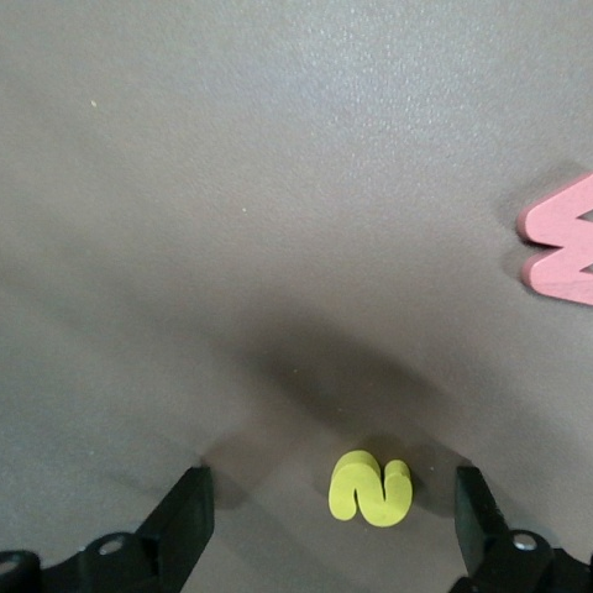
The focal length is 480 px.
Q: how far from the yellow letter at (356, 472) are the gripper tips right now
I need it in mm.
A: ~28 millimetres
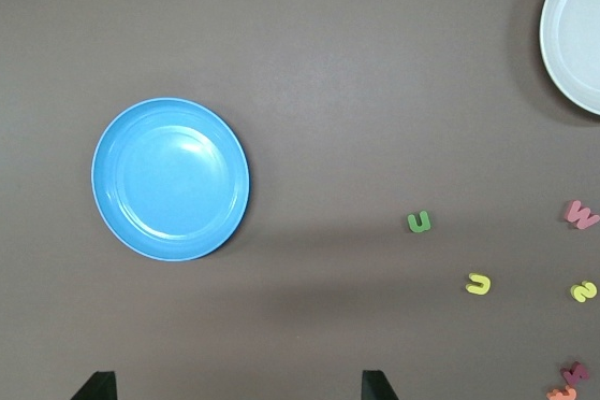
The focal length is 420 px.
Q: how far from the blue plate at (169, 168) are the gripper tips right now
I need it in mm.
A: ~396 millimetres
